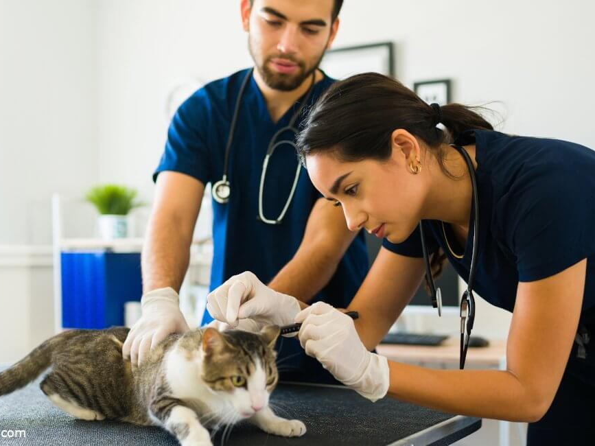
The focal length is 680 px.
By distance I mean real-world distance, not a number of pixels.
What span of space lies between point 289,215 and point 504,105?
1.70m

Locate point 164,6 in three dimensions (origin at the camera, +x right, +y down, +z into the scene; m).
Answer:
(-0.76, -1.24, 3.91)

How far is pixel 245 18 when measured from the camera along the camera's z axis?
173 cm

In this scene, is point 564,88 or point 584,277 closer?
point 584,277

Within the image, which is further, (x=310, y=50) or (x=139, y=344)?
(x=310, y=50)

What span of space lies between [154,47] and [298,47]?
258 centimetres

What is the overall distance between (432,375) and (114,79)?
3.50 meters

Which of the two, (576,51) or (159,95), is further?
(159,95)

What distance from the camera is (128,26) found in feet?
13.2

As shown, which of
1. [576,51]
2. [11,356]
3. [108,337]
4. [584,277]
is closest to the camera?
[584,277]

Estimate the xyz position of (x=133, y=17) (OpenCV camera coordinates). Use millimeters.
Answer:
(-961, -1205, 4015)

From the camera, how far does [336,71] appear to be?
134 inches

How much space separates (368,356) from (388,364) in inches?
1.3

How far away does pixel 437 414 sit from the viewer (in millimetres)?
1224

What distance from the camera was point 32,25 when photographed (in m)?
3.71

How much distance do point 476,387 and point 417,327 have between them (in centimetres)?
224

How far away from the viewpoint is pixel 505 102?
3021mm

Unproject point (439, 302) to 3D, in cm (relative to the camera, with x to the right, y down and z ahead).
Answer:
(28, 15, 133)

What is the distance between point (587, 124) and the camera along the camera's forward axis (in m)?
2.88

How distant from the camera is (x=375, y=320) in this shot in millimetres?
1391

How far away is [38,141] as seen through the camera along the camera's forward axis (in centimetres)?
372

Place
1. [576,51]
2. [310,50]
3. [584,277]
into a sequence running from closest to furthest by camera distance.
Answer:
[584,277]
[310,50]
[576,51]

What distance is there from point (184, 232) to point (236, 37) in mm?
2304
